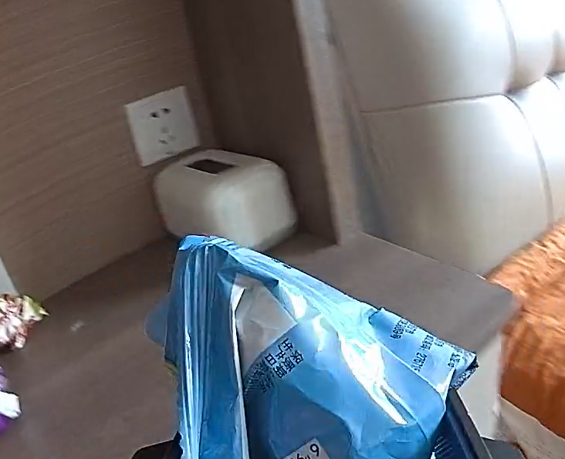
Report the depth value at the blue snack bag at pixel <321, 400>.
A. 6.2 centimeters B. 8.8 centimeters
B. 8.8 centimeters
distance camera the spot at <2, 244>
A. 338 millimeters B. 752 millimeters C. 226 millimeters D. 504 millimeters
D. 504 millimeters
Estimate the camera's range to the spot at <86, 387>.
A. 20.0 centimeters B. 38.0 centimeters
B. 38.0 centimeters
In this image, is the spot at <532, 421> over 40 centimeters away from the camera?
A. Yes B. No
A. Yes
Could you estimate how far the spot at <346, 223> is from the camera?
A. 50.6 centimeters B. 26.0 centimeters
A. 50.6 centimeters
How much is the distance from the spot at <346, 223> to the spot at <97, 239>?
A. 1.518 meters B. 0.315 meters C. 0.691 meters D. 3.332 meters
B. 0.315 meters
